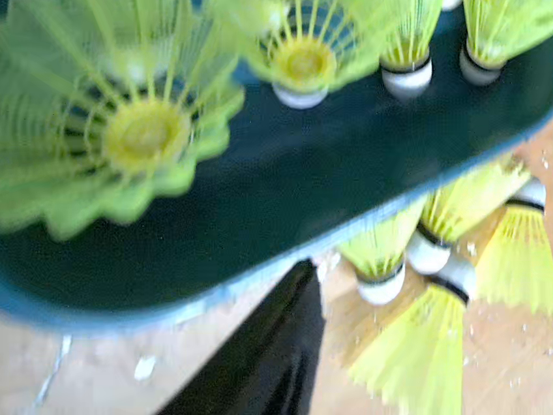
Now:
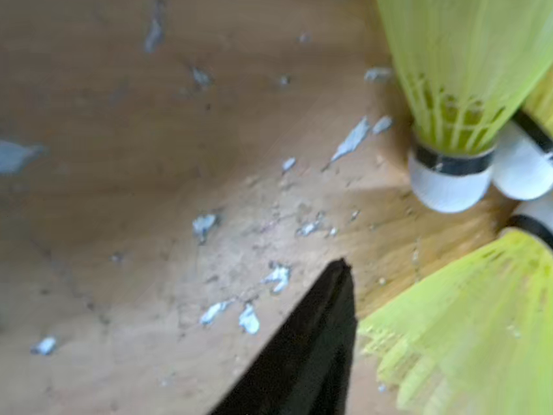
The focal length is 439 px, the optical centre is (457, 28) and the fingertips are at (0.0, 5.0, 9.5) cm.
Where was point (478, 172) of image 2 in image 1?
[393, 278]
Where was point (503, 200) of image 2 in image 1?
[421, 275]
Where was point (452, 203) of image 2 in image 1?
[386, 297]
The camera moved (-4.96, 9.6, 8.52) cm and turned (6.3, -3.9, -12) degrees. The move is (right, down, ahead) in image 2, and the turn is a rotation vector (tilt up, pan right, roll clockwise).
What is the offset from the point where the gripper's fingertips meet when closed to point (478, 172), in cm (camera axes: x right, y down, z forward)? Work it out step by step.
Match in image 1: (393, 278)
Lens distortion: small, but non-square pixels can throw off triangulation
Depth ≈ 12.6 cm
Right of the camera ≈ 0.6 cm
Down from the camera ≈ 3.9 cm
From the fingertips = (right, down, depth) − fingertips = (0.6, 3.9, 12.6) − (0.0, 5.0, 9.5) = (0.6, -1.1, 3.1) cm
Would the fingertips close on that exact spot? no
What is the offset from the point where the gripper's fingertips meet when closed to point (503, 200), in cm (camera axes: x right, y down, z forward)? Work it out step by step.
Match in image 1: (421, 275)
Lens distortion: small, but non-square pixels can throw off triangulation
Depth ≈ 16.8 cm
Right of the camera ≈ 1.8 cm
Down from the camera ≈ 6.2 cm
From the fingertips = (right, down, depth) − fingertips = (1.8, 6.2, 16.8) − (0.0, 5.0, 9.5) = (1.8, 1.2, 7.3) cm
Would the fingertips close on that exact spot? no
